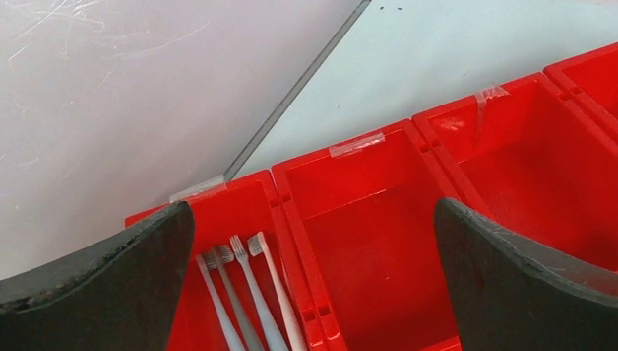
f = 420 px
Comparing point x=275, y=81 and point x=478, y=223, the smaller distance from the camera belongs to point x=478, y=223.
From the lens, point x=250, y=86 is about 0.49 m away.
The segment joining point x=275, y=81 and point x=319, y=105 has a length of 0.08 m.
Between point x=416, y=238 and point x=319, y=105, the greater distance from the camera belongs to point x=319, y=105.
